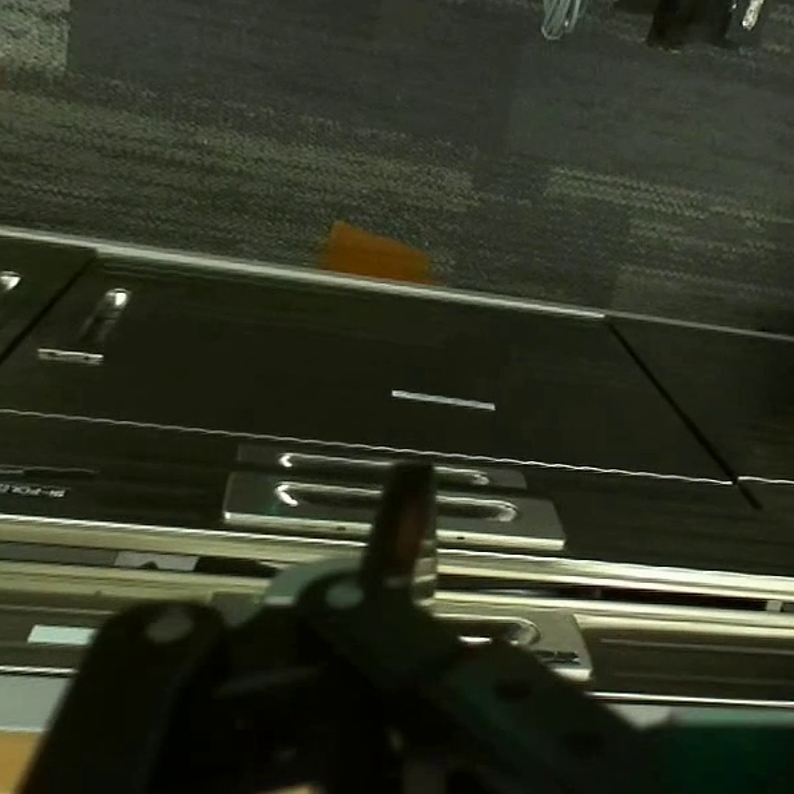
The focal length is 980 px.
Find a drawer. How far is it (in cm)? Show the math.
Pixel: (186, 350)
Edge pixels: (32, 333), (666, 401)
Size in pixels = sqrt((666 - 32)^2 + (401 - 333)^2) = 638 px
True size: about 54.9 cm
Depth = focal length * true size / size in pixels = 980 * 54.9 / 638 = 84.3 cm
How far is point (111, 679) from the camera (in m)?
0.10
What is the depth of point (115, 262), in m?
1.02
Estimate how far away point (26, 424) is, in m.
0.64
